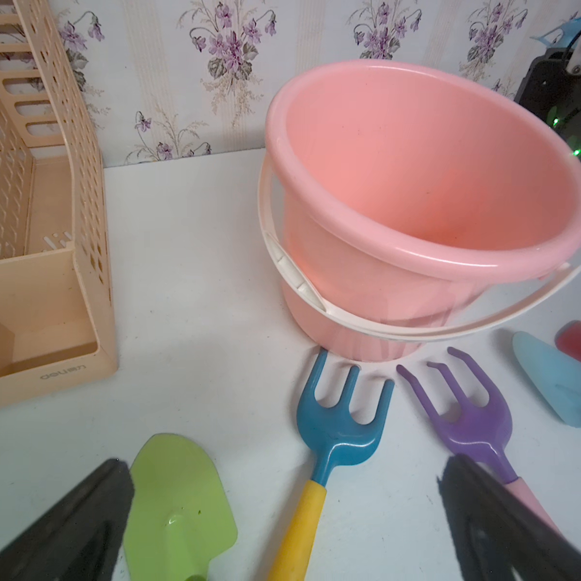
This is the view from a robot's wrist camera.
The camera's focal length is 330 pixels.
the green shovel seen at (177, 498) separation from fingertips: 18.9 centimetres
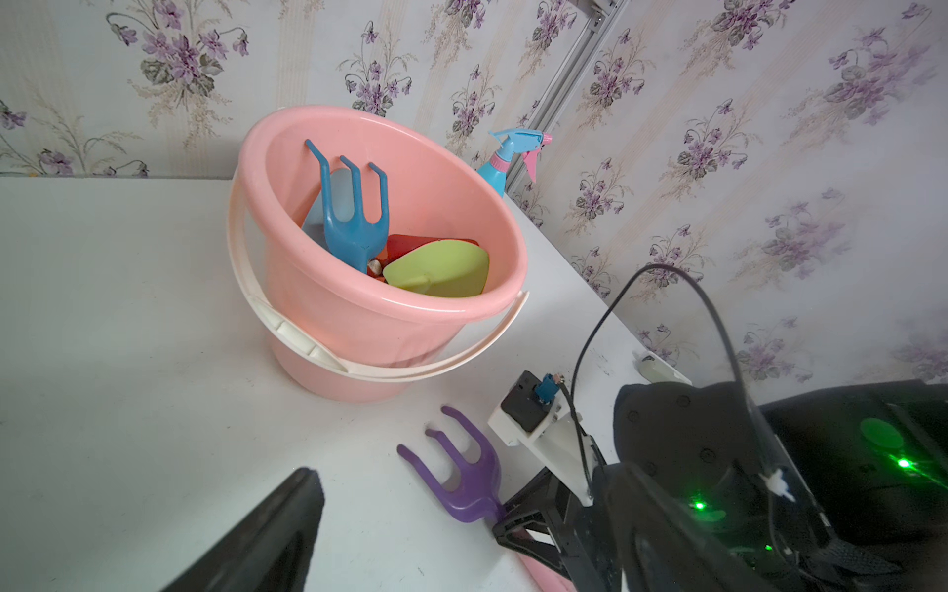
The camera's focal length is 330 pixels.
the blue fork seen at (353, 225) separation from fingertips: 24.2 centimetres
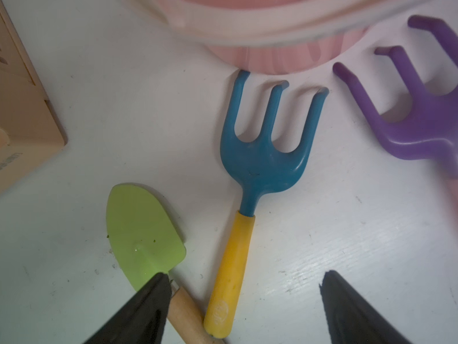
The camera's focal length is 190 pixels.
the shovel separation from fingertips: 12.8 centimetres
